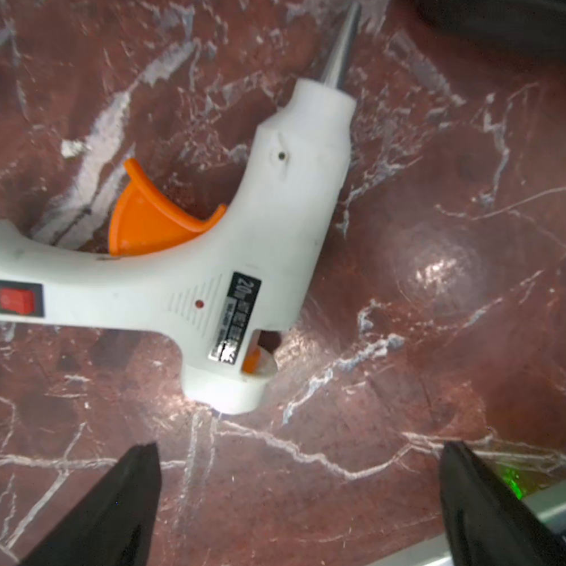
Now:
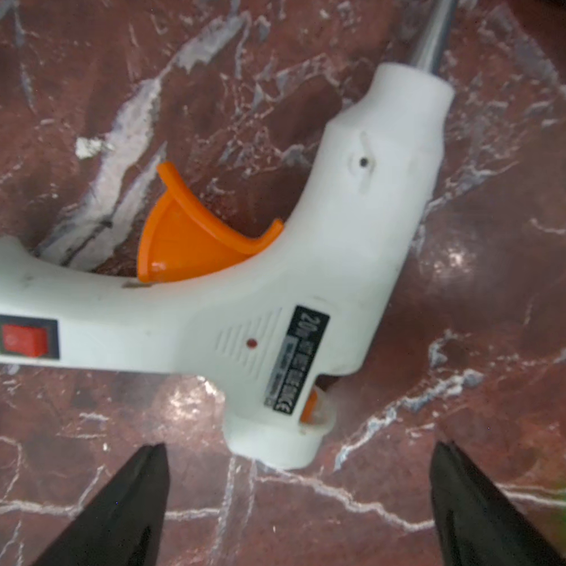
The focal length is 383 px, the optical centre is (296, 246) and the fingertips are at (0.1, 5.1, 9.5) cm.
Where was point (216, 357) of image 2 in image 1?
[171, 316]
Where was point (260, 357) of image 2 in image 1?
[207, 315]
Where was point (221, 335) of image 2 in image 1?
[173, 297]
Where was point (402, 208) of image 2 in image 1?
[314, 193]
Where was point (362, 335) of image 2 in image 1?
[290, 298]
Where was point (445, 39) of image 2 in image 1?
[349, 59]
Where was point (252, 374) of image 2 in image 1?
[201, 329]
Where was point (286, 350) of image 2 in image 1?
[228, 310]
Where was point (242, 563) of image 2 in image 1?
[206, 510]
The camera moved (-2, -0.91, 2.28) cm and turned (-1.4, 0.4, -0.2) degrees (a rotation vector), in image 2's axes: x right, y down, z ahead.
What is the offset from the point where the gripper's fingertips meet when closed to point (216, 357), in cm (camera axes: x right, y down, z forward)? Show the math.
Same point in image 1: (171, 316)
Lens distortion: small
Corrected for the turn = (171, 316) rotated by (1.4, -0.4, 0.2) degrees = (168, 306)
Shift in y = 306 - 357 = -51 px
Pixels from centre = 306 - 246 = 60 px
Depth = (focal length * move down - pixels from centre * move ahead) / shift = (383 * (-0.91) - 60 * 2.28) / (-51) = (-348.53 - 136.8) / (-51) = -485.33 / (-51) = 9.5 cm
Right of the camera ~ -2.0 cm
Down from the camera ~ 2.6 cm
Offset = (right, down, depth) - fingertips = (-2.0, 2.6, 9.5) - (0.1, 5.1, 9.5) = (-2.1, -2.5, 0.0) cm
Would closing now pinch that exact spot? no
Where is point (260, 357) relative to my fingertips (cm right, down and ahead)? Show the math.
Same point in image 1: (207, 315)
Lens distortion: small
Corrected for the turn = (207, 315) rotated by (1.4, -0.4, 0.2) degrees = (204, 305)
Shift in x = 204 - 260 = -56 px
Pixels from centre = 204 - 296 = -92 px
Depth = (focal length * move right - pixels from centre * move ahead) / shift = (383 * (-2) - (-92) * 2.28) / (-56) = (-766 - (-209.76)) / (-56) = -556.24 / (-56) = 9.9 cm
Right of the camera ~ -0.9 cm
Down from the camera ~ 2.7 cm
Offset = (right, down, depth) - fingertips = (-0.9, 2.7, 9.9) - (0.1, 5.1, 9.5) = (-1.0, -2.4, 0.4) cm
Would closing now pinch that exact spot? no
